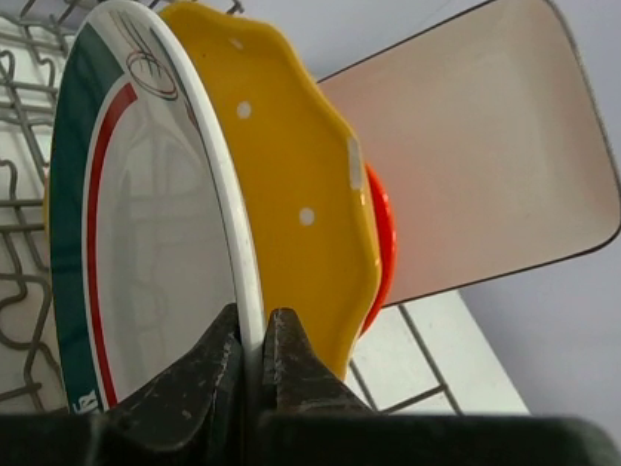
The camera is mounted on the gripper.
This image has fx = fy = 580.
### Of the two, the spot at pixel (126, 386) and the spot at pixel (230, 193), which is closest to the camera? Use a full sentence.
Of the two, the spot at pixel (126, 386) and the spot at pixel (230, 193), the one nearest the camera is the spot at pixel (230, 193).

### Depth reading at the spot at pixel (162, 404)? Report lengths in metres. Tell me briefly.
The depth of the spot at pixel (162, 404) is 0.081 meters.

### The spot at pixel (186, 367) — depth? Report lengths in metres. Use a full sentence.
From the lens, the spot at pixel (186, 367) is about 0.098 meters away.

